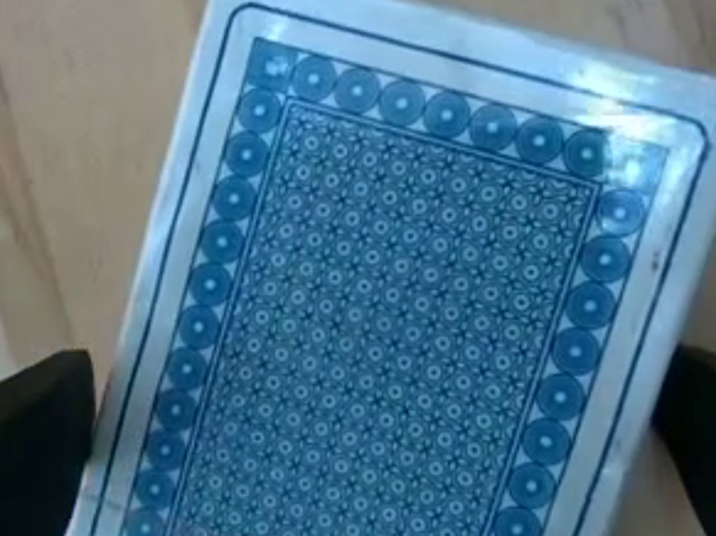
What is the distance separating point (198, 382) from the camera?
93 mm

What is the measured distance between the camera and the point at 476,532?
0.297ft

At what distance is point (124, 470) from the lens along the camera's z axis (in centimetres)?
9.5

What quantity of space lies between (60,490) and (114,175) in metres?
0.04

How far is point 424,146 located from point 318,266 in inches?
0.70

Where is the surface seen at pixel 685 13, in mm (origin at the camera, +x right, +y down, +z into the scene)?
(40, -31, 98)

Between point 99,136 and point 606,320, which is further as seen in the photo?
point 99,136

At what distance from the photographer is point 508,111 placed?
0.280ft

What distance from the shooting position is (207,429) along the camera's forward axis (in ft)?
0.31

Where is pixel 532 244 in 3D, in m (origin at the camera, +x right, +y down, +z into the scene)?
(0.019, -0.003, 0.087)

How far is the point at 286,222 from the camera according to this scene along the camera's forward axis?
0.295 ft

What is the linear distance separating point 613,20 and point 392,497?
63 millimetres

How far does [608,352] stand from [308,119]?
0.04 meters

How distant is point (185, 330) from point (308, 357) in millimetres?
15

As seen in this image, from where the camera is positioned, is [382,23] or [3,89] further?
[3,89]

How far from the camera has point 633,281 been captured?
0.09 meters

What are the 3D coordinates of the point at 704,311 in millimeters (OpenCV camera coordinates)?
(43, 5, 101)

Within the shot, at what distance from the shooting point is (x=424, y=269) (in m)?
0.09

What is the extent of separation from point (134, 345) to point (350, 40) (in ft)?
0.14

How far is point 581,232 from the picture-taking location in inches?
3.38

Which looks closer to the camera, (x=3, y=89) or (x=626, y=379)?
(x=626, y=379)
